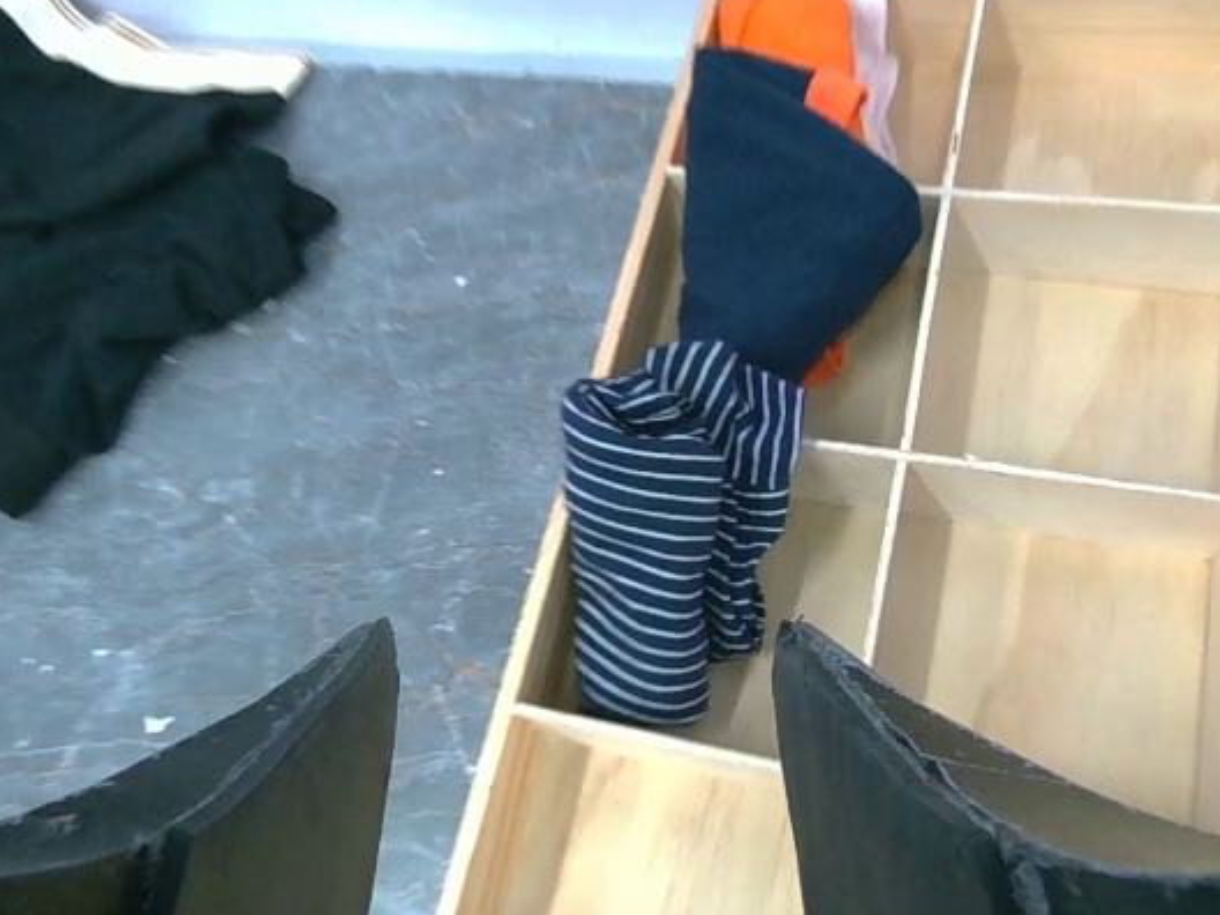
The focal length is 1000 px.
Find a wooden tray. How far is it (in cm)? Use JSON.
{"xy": [1181, 532], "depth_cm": 32.6}
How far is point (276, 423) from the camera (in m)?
0.451
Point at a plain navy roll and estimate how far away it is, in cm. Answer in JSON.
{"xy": [800, 209], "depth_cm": 34.5}
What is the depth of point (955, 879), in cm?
7.4
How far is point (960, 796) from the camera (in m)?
0.083
